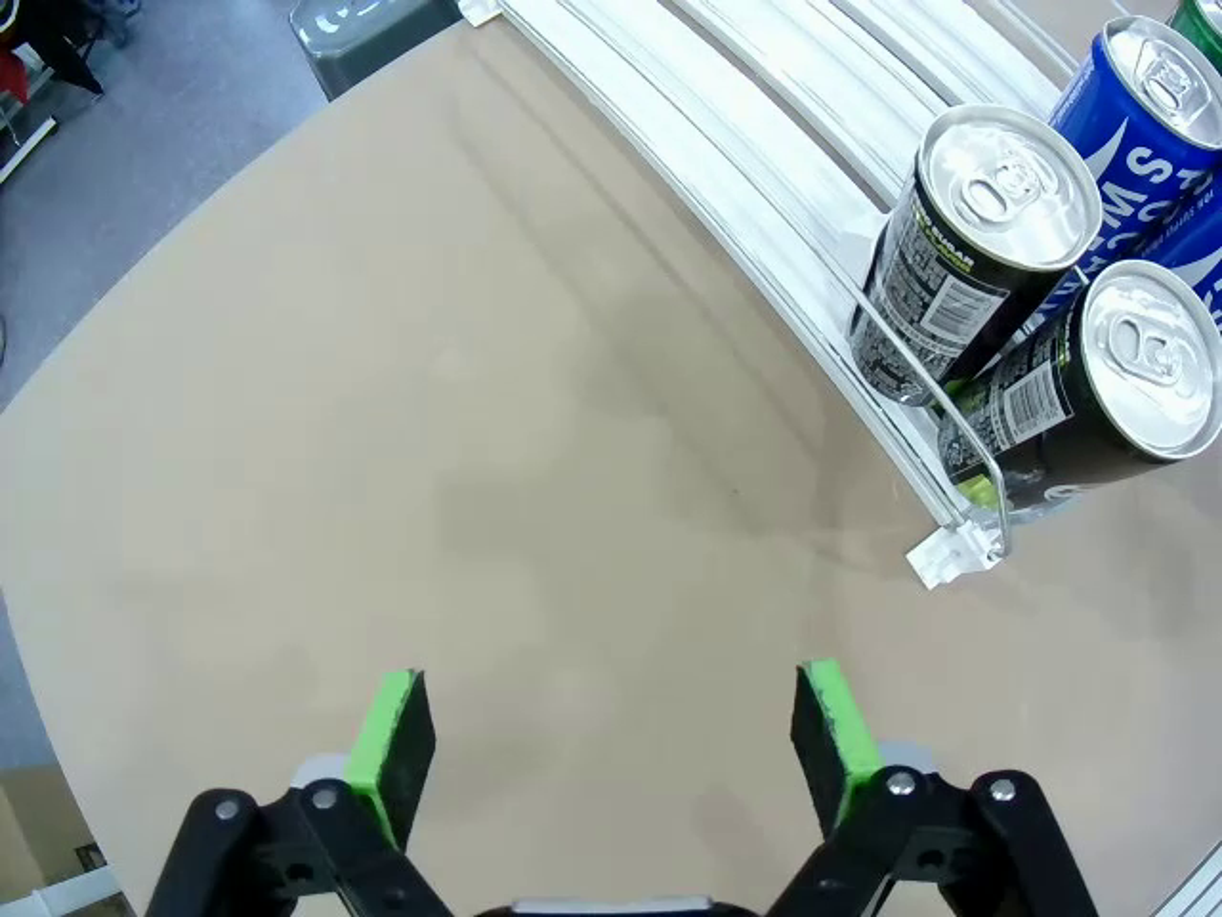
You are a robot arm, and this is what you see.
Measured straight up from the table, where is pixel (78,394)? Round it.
Its height is 0 centimeters.
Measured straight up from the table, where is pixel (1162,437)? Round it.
Its height is 12 centimeters.
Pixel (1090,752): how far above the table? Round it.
It's 0 centimeters up.
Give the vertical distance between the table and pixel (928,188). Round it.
Its height is 13 centimeters.
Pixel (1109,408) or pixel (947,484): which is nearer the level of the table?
Pixel (947,484) is lower.
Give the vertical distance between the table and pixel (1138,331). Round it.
Its height is 13 centimeters.
